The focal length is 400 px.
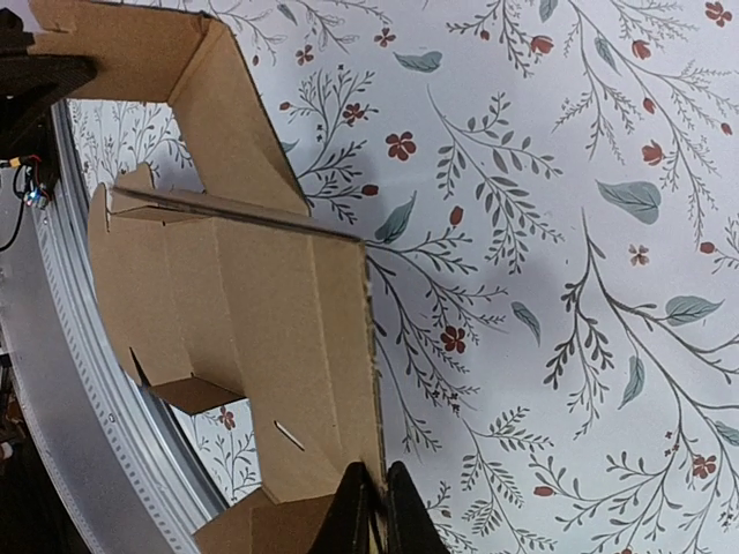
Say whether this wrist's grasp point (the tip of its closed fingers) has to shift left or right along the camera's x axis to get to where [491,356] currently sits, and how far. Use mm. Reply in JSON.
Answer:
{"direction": "right", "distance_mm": 59}

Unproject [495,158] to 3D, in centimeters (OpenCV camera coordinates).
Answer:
(6.1, -5.7, 18.2)

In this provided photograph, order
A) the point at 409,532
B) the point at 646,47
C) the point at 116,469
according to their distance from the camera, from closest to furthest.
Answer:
the point at 409,532
the point at 646,47
the point at 116,469

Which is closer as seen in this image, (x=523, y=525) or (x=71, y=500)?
(x=523, y=525)

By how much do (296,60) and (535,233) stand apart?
0.588ft

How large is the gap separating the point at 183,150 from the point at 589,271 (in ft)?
0.940

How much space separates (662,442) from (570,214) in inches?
5.12

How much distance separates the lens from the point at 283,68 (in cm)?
22.9

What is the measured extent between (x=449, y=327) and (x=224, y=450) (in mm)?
209

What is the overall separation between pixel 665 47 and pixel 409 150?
0.152 metres

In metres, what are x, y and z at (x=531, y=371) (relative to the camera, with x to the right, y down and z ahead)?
(0.080, 0.048, 0.182)

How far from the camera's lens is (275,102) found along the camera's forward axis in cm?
23.3

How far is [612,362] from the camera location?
16.4 cm

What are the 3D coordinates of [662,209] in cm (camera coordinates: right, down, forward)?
(13.7, -3.1, 15.0)

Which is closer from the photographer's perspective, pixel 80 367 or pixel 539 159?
pixel 539 159

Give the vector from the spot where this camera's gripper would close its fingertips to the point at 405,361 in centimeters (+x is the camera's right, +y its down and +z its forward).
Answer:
(1.7, -0.6, 11.6)

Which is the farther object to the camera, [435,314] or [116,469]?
[116,469]

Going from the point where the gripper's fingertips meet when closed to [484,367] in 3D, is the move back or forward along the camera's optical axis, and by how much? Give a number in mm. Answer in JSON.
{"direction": "forward", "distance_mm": 99}

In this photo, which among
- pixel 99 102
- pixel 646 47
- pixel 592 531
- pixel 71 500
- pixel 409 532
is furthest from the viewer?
pixel 71 500

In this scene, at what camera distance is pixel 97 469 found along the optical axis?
400 millimetres

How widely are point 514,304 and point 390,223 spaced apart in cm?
7.6

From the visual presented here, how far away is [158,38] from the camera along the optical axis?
115 millimetres

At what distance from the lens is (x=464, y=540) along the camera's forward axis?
201 millimetres

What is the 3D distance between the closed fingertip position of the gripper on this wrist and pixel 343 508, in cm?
2.5

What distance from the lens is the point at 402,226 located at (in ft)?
0.671

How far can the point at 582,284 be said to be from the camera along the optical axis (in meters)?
0.169

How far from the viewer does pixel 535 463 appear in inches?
7.18
